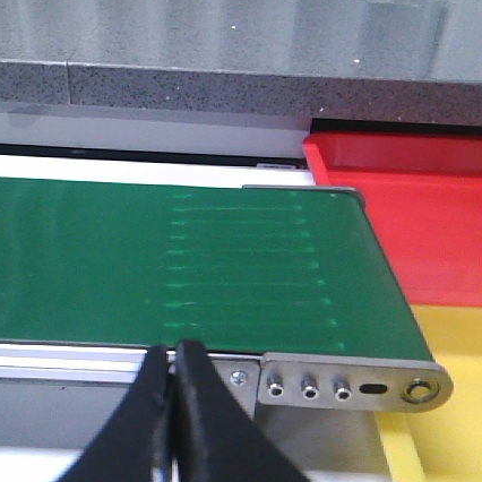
- Distance from the jaw tips to the glossy green conveyor belt along the approach axis? Roughly is fine.
- Close to 17 cm.
- How far to the side of the end effector does the yellow plastic tray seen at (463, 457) lie? Roughly is fine.
- Estimate: 14 cm to the right.
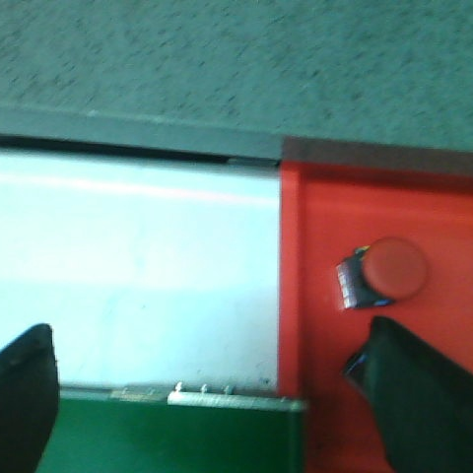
- Distance from the jaw tips to the red tray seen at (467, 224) along the approach axis? Roughly is fine.
- Close to 26 cm.
- How far to the side of the end effector does the red tray lie? Roughly is fine.
- Estimate: 19 cm to the right.
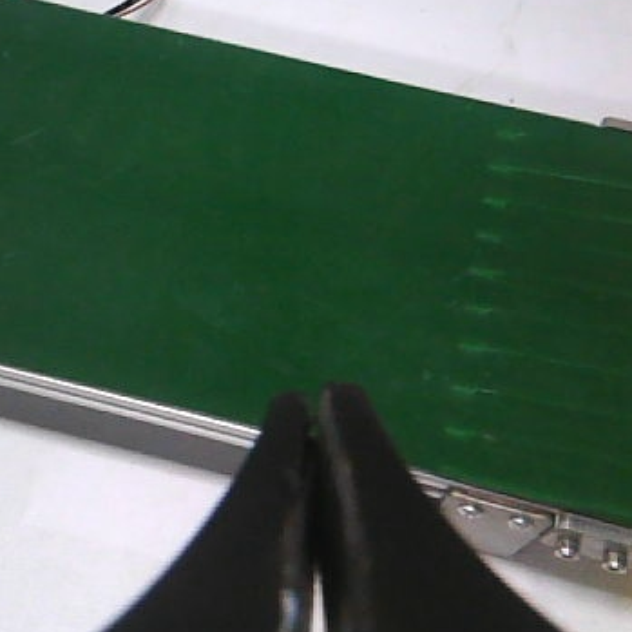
- Distance from the jaw tips to the glossy green conveyor belt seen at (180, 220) along the approach axis? Roughly is fine.
- Close to 20 cm.
- How far to the side of the end effector does the glossy green conveyor belt lie? Roughly is fine.
- Estimate: 5 cm to the left.
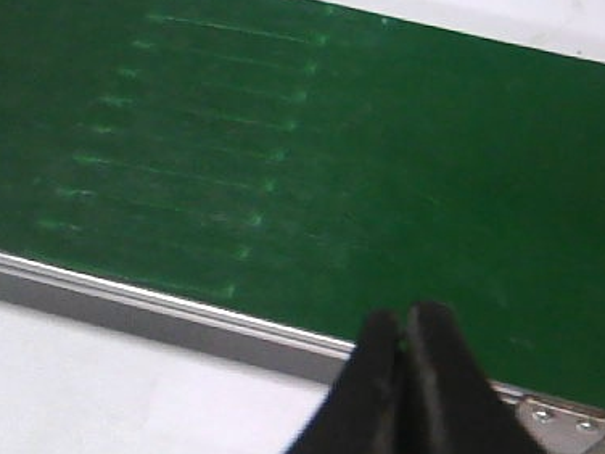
- Distance from the jaw tips to the glossy green conveyor belt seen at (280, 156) along the approach axis? Roughly is fine.
- Close to 20 cm.
- How far to the side of the end effector does the glossy green conveyor belt lie? Roughly is fine.
- Estimate: 5 cm to the left.
